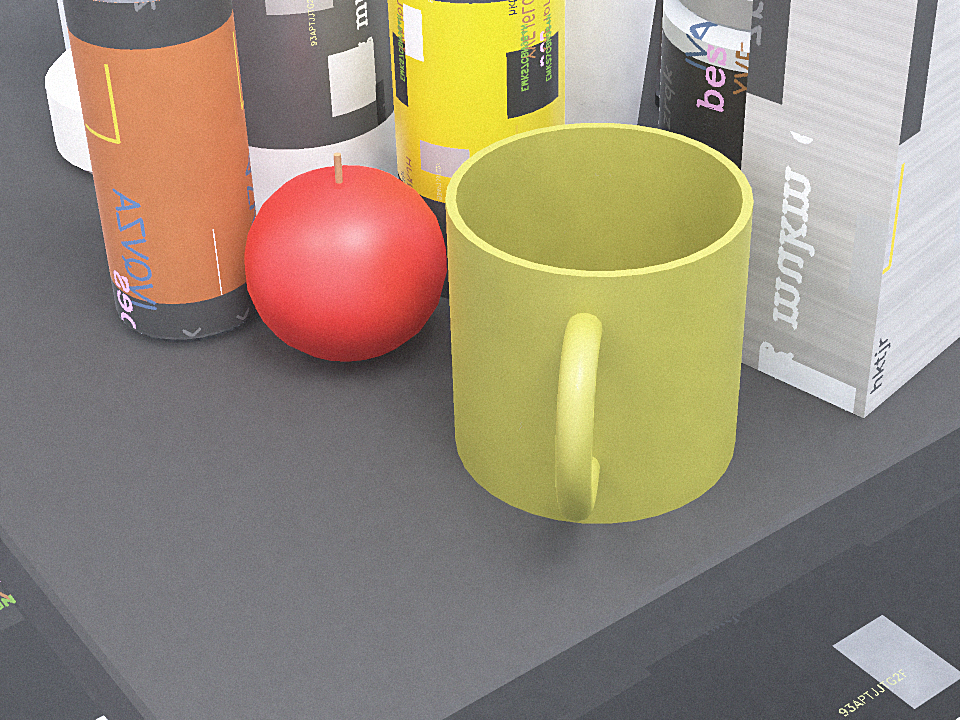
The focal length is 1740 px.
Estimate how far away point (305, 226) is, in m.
0.56
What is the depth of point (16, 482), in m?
0.55
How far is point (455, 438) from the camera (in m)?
0.56
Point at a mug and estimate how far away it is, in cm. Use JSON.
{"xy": [598, 318], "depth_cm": 48.3}
